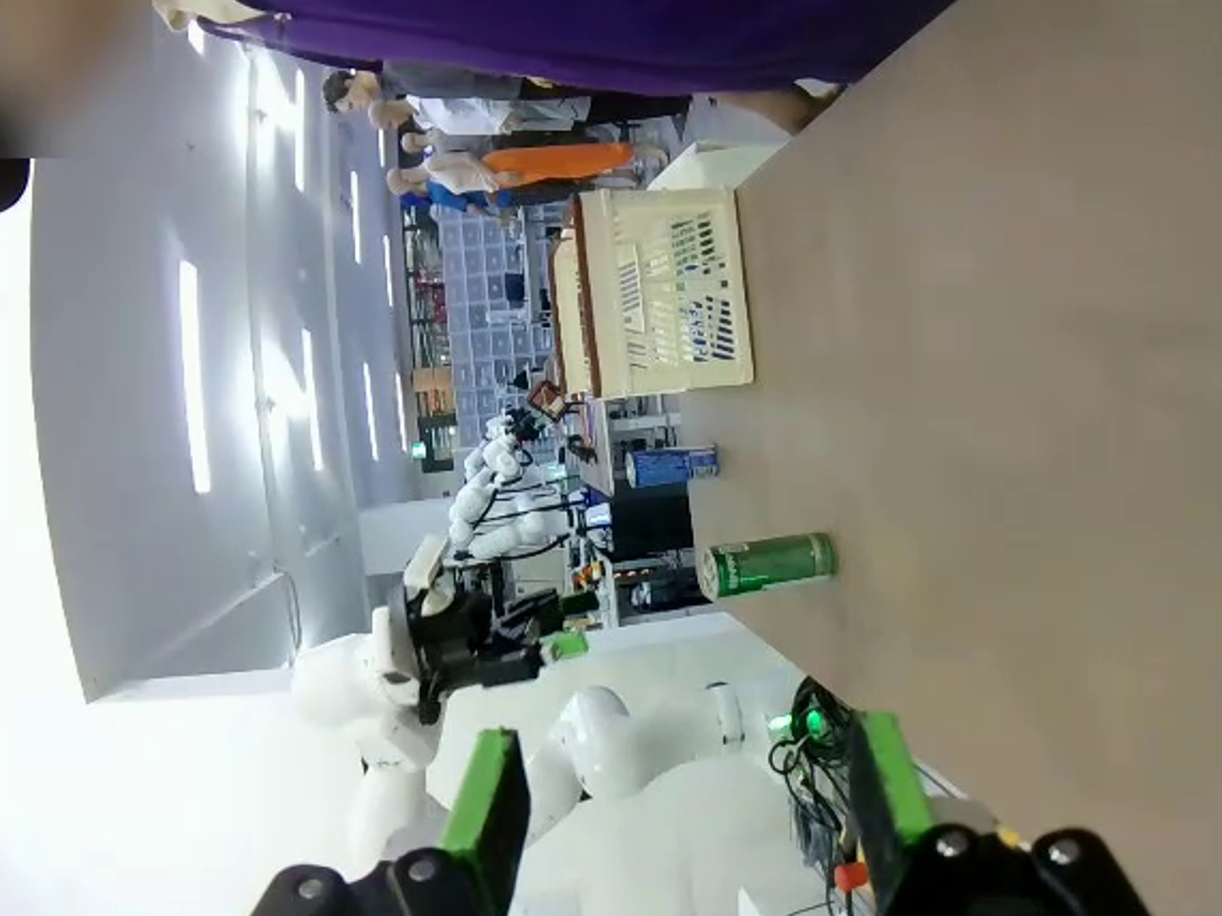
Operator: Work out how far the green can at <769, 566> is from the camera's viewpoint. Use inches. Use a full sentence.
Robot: From the viewpoint of this photo, the green can at <769, 566> is 27.7 in away.
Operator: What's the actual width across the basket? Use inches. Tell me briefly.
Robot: The width of the basket is 7.0 in.
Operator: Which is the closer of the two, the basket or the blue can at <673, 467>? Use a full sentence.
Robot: Of the basket and the blue can at <673, 467>, nearest the camera position is the basket.
